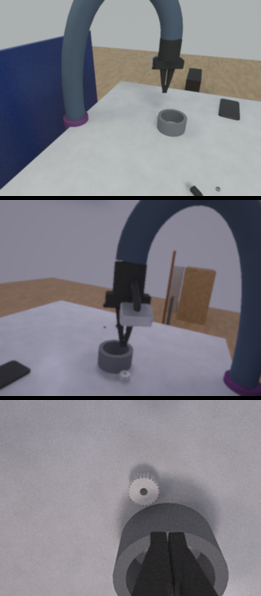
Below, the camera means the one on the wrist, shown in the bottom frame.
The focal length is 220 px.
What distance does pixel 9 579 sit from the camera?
27.1 centimetres

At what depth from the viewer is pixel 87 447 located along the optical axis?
0.195m

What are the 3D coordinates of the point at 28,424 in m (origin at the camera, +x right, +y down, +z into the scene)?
(-0.087, -0.063, 0.191)

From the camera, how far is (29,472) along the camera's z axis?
0.211 metres

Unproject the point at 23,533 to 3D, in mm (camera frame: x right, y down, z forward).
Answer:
(-109, 35, 242)

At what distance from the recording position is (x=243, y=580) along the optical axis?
0.246m

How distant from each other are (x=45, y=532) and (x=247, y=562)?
0.712 feet

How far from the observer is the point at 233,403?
0.547ft

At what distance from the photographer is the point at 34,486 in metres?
0.217

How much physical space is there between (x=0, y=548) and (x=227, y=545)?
24.0cm

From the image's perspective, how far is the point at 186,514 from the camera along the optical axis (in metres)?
0.195

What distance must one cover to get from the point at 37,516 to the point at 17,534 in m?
0.032

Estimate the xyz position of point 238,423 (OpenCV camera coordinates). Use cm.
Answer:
(9.2, -6.3, 17.3)

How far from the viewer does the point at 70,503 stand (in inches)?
8.73

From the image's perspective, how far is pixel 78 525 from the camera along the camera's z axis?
0.232 m
